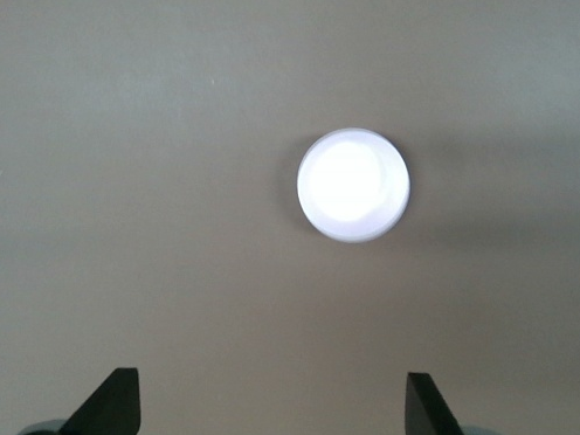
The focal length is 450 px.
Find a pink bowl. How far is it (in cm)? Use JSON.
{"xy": [352, 185], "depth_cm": 51.9}
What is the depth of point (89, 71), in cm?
51.0
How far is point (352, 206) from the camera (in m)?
0.52
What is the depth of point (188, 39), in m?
0.50
